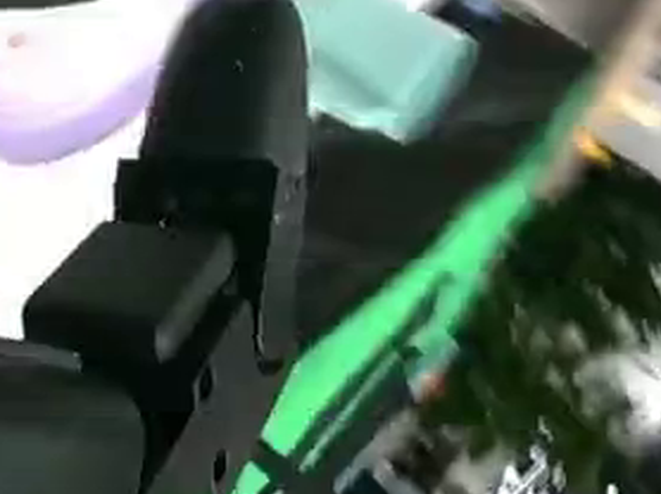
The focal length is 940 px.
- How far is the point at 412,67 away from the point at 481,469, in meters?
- 4.612 m
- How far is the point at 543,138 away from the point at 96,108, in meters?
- 0.842 m
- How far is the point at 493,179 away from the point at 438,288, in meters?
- 0.214 m
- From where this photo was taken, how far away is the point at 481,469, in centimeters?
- 496.7 cm
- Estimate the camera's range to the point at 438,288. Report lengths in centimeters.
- 128.7 cm
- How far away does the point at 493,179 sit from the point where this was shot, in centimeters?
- 112.6 cm
